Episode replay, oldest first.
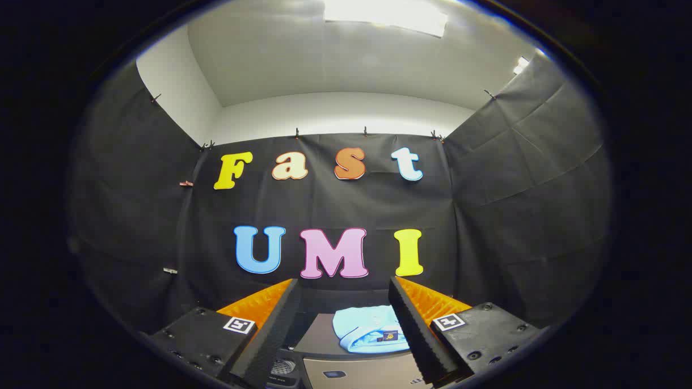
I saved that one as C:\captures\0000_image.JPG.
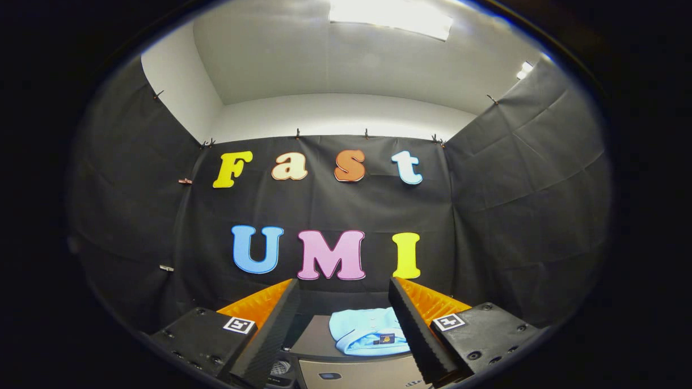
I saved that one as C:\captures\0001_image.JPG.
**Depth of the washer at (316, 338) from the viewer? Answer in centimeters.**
32.9

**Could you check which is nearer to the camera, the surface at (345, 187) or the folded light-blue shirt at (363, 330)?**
folded light-blue shirt at (363, 330)

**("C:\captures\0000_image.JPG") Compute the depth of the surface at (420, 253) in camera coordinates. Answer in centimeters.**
89.3

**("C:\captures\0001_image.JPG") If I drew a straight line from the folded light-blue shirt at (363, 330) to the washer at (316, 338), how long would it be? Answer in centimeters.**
12.6

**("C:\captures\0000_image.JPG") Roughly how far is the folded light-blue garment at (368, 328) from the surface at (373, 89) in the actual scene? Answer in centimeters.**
249.6

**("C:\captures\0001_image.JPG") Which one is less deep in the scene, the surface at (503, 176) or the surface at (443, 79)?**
surface at (503, 176)

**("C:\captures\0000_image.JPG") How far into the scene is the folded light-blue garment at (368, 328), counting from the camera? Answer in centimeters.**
35.9

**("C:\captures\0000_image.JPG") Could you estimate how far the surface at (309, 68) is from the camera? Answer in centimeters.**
159.8

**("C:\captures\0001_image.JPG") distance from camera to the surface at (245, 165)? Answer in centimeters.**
114.3

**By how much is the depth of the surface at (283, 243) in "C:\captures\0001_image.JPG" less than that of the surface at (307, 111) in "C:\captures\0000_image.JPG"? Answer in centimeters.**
84.7

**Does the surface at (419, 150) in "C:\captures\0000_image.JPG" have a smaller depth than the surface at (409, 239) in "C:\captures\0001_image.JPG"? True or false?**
False.

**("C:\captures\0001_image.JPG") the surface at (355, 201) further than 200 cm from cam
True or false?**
False.

